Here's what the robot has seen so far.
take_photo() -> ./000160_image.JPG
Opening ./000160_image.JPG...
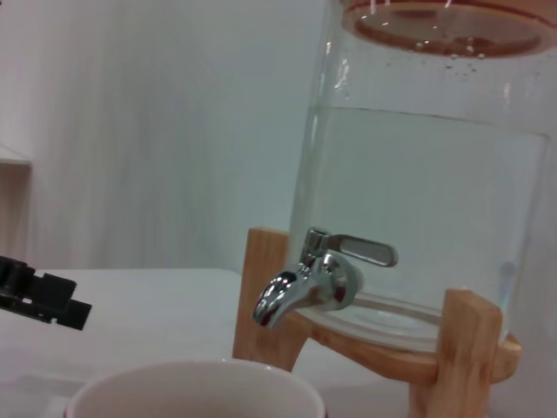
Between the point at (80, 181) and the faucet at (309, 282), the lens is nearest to the faucet at (309, 282).
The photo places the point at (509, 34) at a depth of 11 in.
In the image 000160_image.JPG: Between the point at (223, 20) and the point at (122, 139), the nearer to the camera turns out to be the point at (223, 20).
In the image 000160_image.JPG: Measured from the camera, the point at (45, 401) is 16 in away.
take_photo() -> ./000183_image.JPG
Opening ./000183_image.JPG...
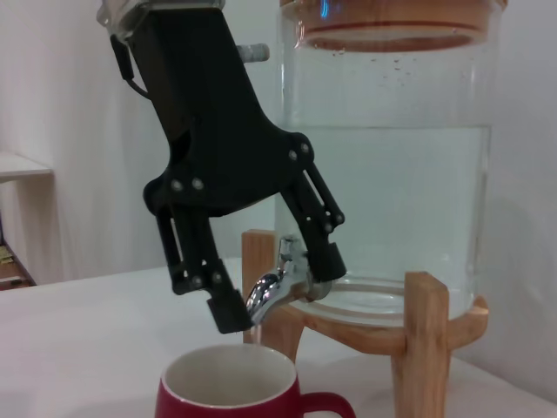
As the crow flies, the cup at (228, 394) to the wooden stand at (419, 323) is 6 in.
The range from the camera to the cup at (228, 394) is 15 in.
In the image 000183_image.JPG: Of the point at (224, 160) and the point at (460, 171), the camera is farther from the point at (460, 171).
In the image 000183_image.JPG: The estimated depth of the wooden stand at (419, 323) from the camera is 13 in.
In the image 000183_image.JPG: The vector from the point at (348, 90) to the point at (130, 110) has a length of 38 in.
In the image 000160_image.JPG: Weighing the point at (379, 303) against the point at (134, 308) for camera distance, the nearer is the point at (379, 303).
